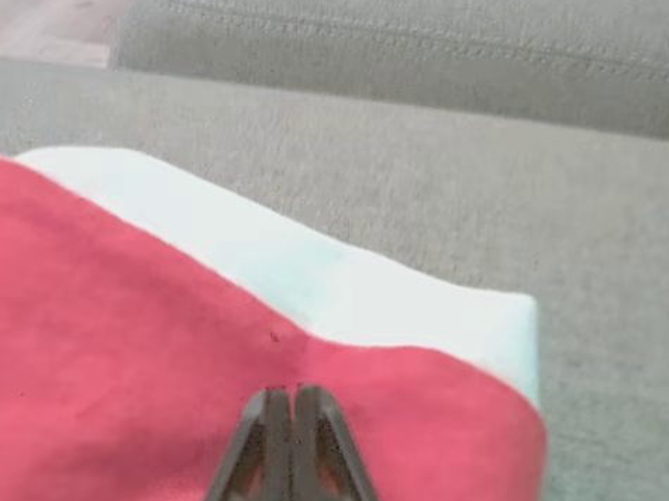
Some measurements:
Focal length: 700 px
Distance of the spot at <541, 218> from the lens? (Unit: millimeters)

203 millimeters.

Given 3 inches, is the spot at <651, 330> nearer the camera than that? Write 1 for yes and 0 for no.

0

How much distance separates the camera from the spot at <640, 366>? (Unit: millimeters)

154 millimeters.

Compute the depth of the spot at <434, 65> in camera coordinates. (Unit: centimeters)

42 centimeters.

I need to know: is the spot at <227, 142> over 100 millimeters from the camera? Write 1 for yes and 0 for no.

1

